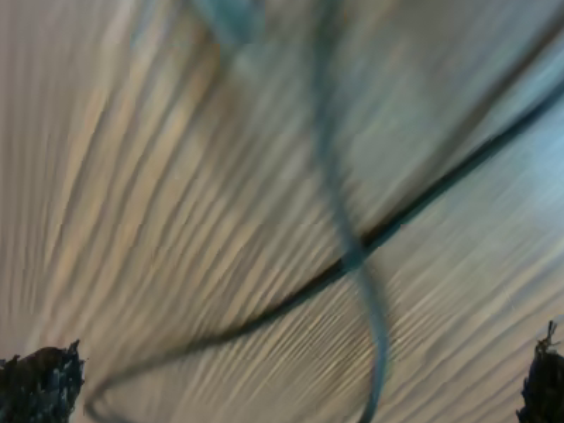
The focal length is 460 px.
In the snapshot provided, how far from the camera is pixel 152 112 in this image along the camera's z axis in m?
0.15

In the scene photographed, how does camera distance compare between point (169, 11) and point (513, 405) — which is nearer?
point (169, 11)

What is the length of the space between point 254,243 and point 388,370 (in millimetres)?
94

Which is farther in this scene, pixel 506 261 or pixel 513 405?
pixel 513 405

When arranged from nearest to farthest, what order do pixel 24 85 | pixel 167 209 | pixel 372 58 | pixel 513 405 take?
1. pixel 372 58
2. pixel 24 85
3. pixel 167 209
4. pixel 513 405

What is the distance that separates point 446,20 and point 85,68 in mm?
109

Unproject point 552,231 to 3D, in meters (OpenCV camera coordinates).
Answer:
(0.094, 0.007, 0.153)

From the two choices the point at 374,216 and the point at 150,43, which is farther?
the point at 374,216

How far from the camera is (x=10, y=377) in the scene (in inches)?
3.03

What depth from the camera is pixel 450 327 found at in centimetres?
19.0

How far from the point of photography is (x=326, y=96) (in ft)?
0.45

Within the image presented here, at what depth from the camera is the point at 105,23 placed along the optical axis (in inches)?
5.34

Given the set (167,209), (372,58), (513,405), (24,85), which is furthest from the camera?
(513,405)

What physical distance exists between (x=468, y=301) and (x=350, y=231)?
58mm

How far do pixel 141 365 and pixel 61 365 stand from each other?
0.16 meters

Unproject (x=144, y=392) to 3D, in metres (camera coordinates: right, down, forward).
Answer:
(-0.076, 0.101, 0.260)

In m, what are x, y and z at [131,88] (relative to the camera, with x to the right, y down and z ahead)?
(-0.047, -0.039, 0.147)

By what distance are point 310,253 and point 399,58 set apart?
81 millimetres

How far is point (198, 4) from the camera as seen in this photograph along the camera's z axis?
128 mm

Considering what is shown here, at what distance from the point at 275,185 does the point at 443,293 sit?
0.265 feet

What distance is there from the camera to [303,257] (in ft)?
0.59

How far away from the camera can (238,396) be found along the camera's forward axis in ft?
0.81

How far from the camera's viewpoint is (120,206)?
17.8 cm
